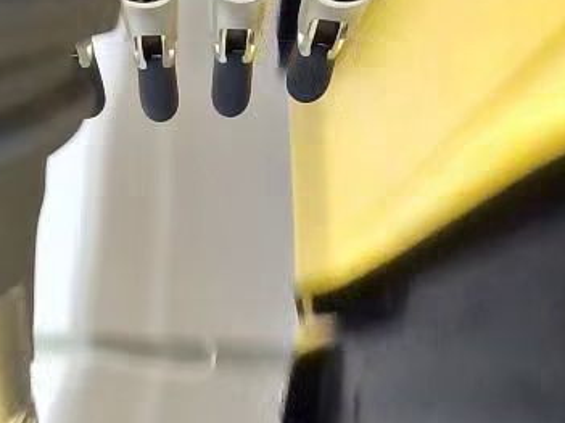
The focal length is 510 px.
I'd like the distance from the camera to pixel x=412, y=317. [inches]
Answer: I'd estimate 8.5 inches.
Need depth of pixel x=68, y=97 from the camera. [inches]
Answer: 2.0 inches or so.
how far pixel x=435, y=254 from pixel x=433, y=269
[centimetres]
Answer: Best guess: 0.6 centimetres.
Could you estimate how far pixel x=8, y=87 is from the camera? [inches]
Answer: It's roughly 1.7 inches from the lens.
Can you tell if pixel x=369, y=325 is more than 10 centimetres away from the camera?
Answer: yes
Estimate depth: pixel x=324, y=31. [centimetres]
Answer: Close to 17.4 centimetres.
